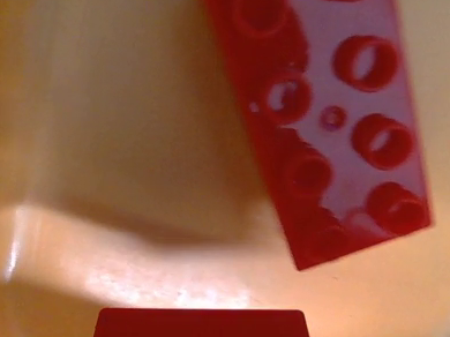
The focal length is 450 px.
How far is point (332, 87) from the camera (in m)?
0.08
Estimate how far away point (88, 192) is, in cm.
11.1
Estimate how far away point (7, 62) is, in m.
0.09
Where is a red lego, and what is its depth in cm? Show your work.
Pixel: (304, 16)
Endpoints: (246, 121), (406, 70)
Span in pixels = sqrt((406 - 246)**2 + (121 - 70)**2) = 168 px
Real span ~ 3.1 cm
Distance from the camera = focal length * real span / span in pixels = 450 * 3.1 / 168 = 8.3 cm
